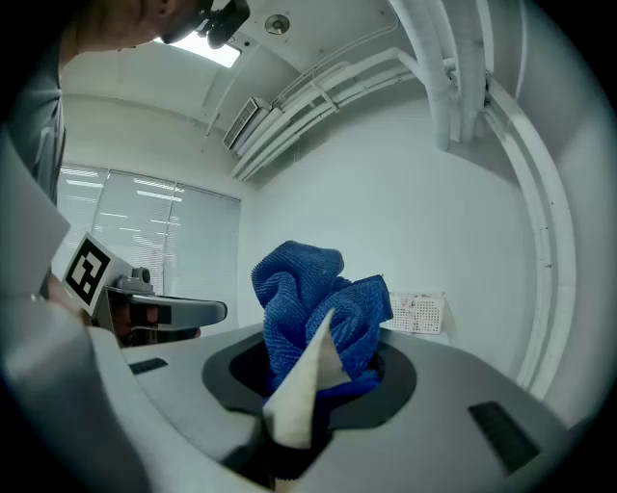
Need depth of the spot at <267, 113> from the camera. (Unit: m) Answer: approximately 1.290 m
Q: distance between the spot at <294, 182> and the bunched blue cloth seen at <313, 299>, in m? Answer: approximately 1.950 m
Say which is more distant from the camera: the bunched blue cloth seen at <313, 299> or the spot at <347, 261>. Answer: the spot at <347, 261>
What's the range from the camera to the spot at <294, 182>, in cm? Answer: approximately 182.0 cm
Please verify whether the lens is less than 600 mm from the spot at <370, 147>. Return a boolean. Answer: false
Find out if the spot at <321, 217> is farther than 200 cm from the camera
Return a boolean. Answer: false
